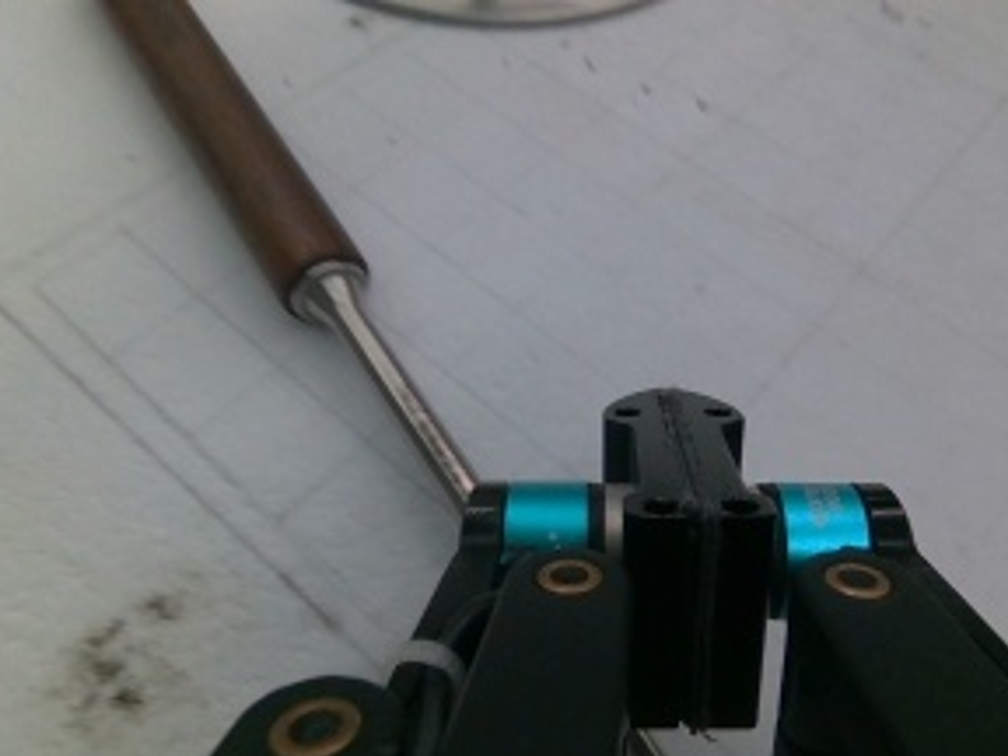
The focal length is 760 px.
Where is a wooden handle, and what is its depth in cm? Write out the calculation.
Position in the image: (274, 201)
Edge pixels: (202, 156), (263, 115)
Size in pixels = sqrt((263 - 202)^2 + (156 - 115)^2) = 73 px
Physical size ≈ 1.4 cm
Depth = focal length * physical size / size in pixels = 760 * 1.4 / 73 = 14.6 cm
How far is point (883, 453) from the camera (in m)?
0.143
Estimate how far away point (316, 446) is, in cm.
13.3
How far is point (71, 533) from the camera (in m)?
0.121
